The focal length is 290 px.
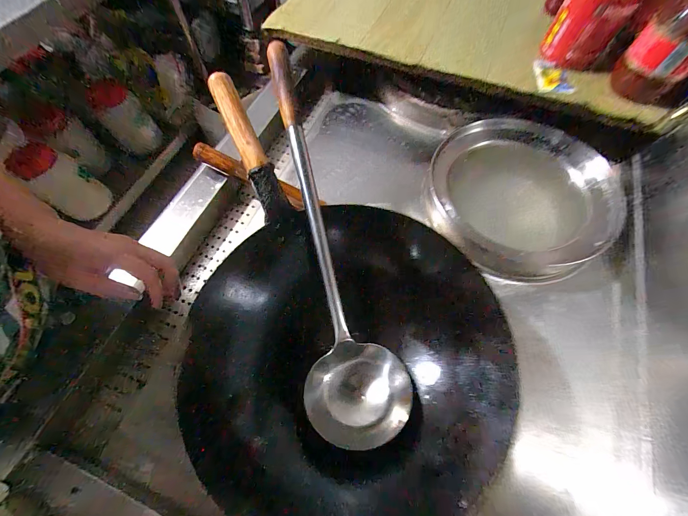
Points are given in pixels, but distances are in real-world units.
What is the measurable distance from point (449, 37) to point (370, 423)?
0.902 m

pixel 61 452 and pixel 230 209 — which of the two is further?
pixel 230 209

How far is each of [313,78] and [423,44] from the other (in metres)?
0.346

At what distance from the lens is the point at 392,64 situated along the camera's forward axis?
52.3cm

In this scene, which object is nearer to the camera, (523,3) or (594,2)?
(594,2)

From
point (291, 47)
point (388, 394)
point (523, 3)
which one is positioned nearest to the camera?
point (388, 394)

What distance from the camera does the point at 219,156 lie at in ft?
1.578

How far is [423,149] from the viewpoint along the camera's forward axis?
1.885ft

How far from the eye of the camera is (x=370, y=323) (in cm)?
37.8

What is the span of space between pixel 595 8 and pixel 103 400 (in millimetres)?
883

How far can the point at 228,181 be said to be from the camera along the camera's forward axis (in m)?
0.504

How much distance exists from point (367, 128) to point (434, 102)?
0.133 metres

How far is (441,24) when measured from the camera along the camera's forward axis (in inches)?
27.43

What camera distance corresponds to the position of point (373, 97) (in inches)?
23.61

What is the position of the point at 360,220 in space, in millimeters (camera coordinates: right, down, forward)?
(21, -47, 369)

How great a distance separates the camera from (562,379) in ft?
1.364

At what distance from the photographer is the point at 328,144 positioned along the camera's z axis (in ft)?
1.954

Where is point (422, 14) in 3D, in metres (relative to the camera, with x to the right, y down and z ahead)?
(0.175, -0.543, 0.649)

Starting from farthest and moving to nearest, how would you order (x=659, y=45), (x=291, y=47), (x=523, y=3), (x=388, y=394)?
(x=523, y=3)
(x=291, y=47)
(x=659, y=45)
(x=388, y=394)

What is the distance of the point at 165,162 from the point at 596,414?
999 mm

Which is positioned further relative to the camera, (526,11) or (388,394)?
(526,11)

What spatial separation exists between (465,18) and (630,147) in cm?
50.6

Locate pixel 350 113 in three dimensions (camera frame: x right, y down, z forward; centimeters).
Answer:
(1.3, -30.3, 60.7)
